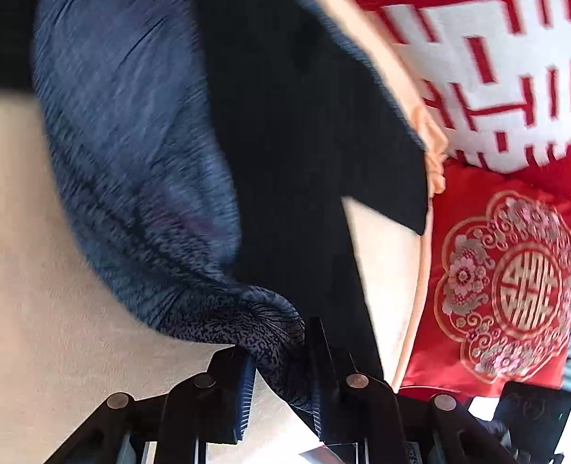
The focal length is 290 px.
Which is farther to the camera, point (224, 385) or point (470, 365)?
point (470, 365)

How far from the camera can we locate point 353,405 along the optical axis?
6.8cm

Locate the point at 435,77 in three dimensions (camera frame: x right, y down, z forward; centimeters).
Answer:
(17.3, -18.2, 26.8)

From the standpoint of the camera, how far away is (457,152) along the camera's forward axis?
0.40m

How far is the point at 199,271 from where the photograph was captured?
114 mm

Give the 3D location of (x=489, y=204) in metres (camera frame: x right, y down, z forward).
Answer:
(0.308, -0.047, 0.358)

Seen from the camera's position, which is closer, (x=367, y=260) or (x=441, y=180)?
(x=367, y=260)

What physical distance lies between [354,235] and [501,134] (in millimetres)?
316

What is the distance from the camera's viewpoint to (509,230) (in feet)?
1.09

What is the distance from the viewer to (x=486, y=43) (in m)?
0.19

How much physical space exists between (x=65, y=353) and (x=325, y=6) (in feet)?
0.89

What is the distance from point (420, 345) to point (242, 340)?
0.36 m

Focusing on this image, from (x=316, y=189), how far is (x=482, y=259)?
308 millimetres

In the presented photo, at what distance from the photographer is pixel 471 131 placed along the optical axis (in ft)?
1.11

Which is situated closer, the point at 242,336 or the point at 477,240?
the point at 242,336

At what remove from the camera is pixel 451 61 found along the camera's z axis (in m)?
0.23

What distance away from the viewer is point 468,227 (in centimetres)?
36.0

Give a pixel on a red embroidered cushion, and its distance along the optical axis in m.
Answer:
[507,287], 0.316 m
